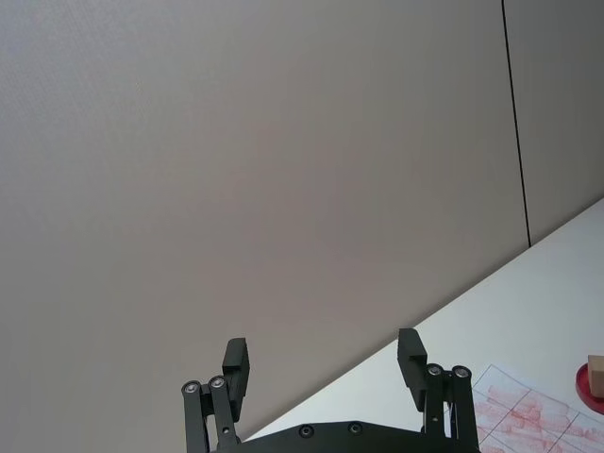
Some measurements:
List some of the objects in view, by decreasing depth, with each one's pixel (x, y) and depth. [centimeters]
- red round lid: [582, 388]; 31.4 cm
- white paper sheet: [511, 416]; 31.0 cm

